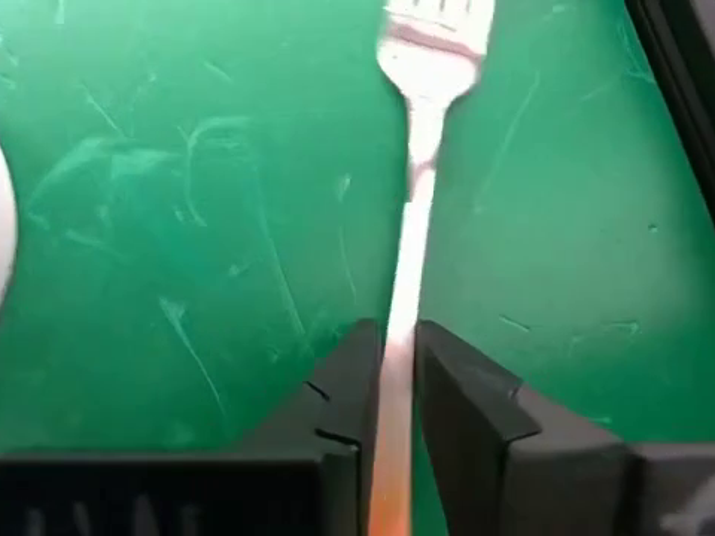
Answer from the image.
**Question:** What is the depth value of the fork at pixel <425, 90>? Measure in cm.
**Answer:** Roughly 12.4 cm from the viewpoint.

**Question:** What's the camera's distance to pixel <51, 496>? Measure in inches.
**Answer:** 1.3 in, roughly.

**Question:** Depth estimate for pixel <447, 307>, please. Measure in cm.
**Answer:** Maybe 11.6 cm.

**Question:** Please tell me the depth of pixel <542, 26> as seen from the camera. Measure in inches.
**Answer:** Close to 5.1 in.

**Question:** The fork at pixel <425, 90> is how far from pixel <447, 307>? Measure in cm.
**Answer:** 5.6 cm or so.

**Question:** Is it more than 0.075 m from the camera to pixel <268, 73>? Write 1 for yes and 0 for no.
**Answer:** 1

